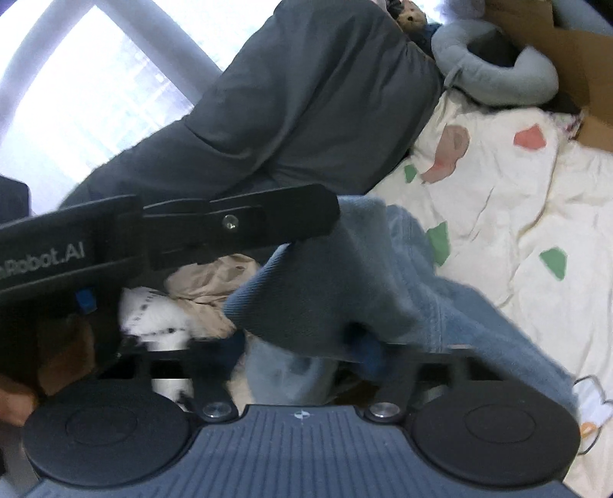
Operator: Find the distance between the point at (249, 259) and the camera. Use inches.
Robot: Approximately 22.8 inches
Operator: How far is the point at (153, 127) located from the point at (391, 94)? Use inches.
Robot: Approximately 21.8 inches
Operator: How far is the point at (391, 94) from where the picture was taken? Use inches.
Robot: Approximately 19.8 inches
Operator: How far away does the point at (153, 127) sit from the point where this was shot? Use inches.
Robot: Approximately 22.5 inches
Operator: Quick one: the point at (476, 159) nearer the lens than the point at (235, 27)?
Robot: Yep
